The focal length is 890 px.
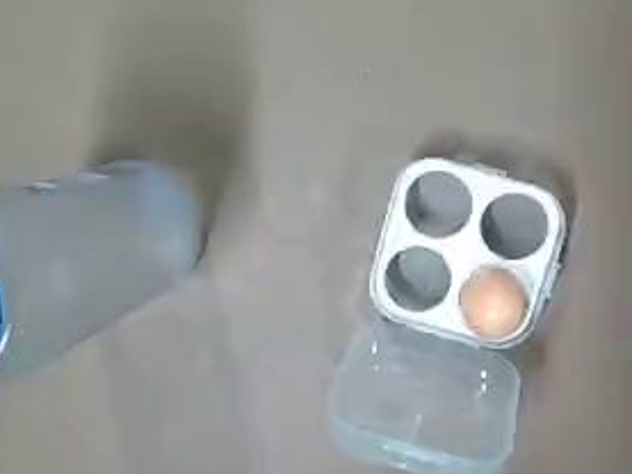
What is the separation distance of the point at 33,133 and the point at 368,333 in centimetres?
24.8

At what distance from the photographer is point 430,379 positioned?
0.518 meters

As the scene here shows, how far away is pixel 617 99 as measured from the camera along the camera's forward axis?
20.81 inches

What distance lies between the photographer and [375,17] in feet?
1.799

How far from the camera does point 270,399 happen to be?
0.594 meters

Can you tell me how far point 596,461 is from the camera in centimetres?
55.8

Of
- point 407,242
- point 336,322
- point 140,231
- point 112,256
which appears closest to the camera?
point 112,256

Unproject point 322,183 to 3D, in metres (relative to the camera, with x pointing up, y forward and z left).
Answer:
(0.032, 0.568, -0.006)

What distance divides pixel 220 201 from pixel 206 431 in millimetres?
157

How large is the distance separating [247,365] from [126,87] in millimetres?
191

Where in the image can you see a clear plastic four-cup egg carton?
[436, 210]

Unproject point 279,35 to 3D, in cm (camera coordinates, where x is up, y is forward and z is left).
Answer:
(12.0, 56.0, 2.0)

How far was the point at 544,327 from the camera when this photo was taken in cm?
55.3

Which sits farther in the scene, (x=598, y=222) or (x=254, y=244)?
(x=254, y=244)

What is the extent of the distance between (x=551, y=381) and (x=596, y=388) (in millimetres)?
30

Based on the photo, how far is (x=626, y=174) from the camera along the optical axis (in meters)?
0.533

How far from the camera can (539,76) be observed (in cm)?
53.5

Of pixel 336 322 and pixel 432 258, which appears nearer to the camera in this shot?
pixel 432 258
